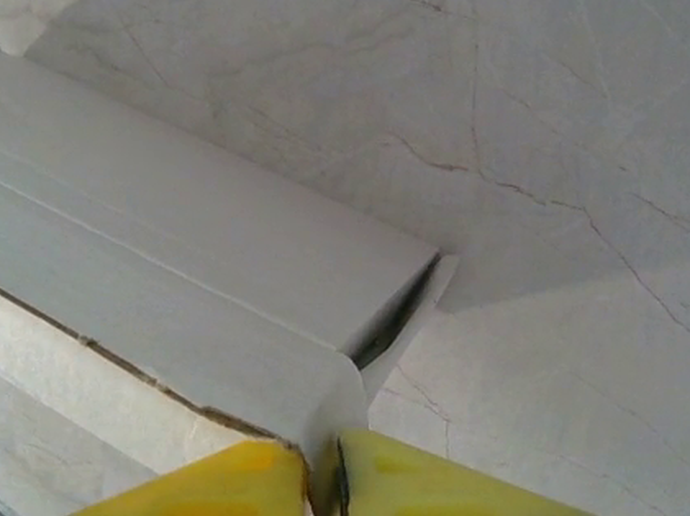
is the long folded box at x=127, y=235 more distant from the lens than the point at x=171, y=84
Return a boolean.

false

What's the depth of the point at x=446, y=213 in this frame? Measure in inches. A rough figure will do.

9

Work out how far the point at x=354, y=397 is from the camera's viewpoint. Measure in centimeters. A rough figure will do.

11

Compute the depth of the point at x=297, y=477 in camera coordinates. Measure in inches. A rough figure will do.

3

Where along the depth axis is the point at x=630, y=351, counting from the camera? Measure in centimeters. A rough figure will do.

21

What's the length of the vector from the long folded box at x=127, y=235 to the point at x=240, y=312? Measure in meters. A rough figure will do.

0.03

